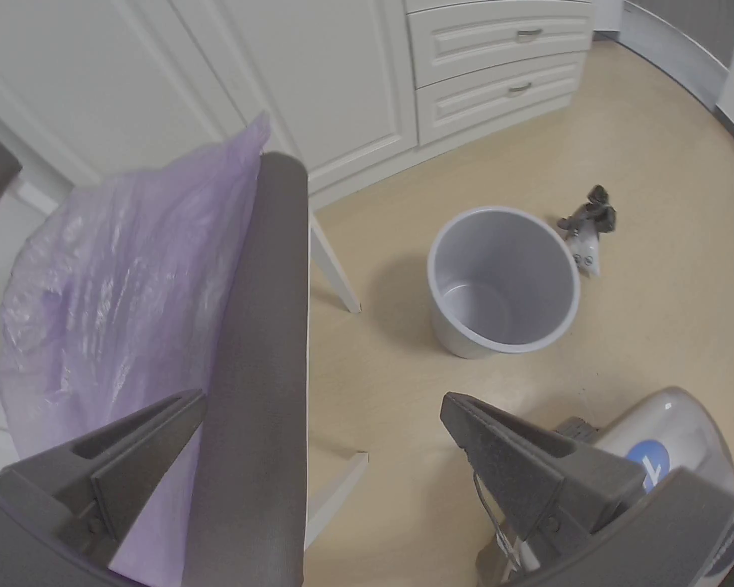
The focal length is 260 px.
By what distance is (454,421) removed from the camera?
0.092 meters

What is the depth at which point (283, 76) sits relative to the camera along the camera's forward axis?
383 mm

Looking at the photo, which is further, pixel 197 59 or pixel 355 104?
pixel 355 104

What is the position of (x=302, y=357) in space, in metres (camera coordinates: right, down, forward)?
(-0.039, 0.040, 0.157)

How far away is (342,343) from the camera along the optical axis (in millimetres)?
596

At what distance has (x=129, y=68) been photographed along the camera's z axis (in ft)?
0.725

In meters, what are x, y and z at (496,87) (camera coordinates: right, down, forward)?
(0.410, -0.587, 0.602)

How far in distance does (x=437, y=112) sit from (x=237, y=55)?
0.526m

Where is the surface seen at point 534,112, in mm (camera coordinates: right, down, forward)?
(650, -640, 758)

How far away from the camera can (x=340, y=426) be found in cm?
52.6

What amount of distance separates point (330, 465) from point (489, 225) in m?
0.555

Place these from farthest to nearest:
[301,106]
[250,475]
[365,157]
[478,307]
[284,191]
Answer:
[365,157] > [478,307] > [301,106] > [284,191] > [250,475]

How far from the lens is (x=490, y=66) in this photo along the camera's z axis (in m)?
0.531

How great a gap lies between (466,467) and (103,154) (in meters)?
0.964

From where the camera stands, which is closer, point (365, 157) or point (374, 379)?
point (374, 379)

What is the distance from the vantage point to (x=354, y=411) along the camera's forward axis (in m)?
0.535

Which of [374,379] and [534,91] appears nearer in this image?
[374,379]

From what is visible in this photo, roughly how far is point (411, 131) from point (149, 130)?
2.089ft

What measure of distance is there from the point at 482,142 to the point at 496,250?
0.542 meters

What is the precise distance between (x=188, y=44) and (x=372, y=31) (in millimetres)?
351

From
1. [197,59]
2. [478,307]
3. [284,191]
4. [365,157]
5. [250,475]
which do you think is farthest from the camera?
[365,157]

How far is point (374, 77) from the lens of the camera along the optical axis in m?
0.463

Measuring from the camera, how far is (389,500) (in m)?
0.456
